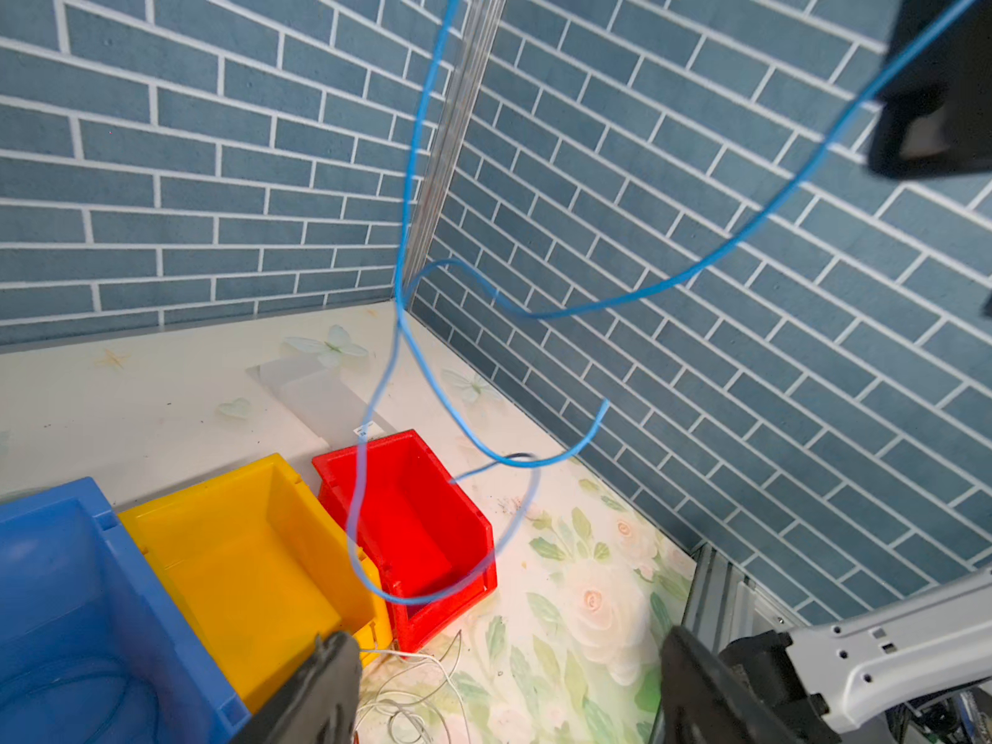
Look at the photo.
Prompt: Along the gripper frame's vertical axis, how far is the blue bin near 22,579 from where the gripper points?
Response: 0.116 m down

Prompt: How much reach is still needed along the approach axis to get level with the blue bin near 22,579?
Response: 0.117 m

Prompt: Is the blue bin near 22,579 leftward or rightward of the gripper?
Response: left

